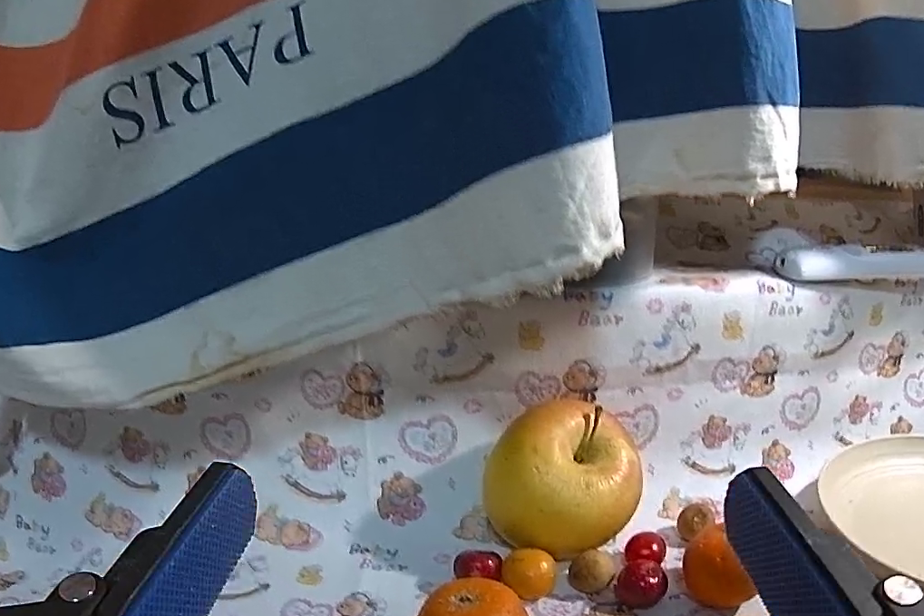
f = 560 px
The true width of the big yellow apple is 0.09 metres.
The direct distance between the small dark red fruit at <642, 582> and the big yellow apple at <561, 476> works out to 0.07 metres.
